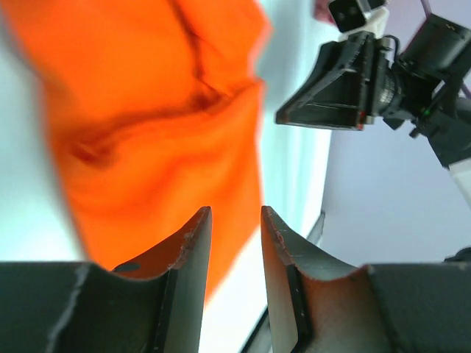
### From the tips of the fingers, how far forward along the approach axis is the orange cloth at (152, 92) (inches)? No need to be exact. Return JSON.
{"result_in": 3}

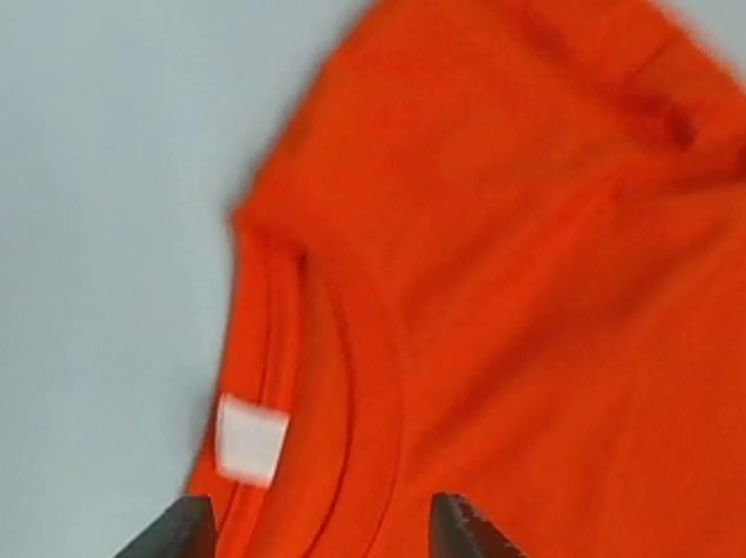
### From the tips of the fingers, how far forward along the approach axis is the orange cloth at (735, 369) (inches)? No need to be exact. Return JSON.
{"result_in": 7}

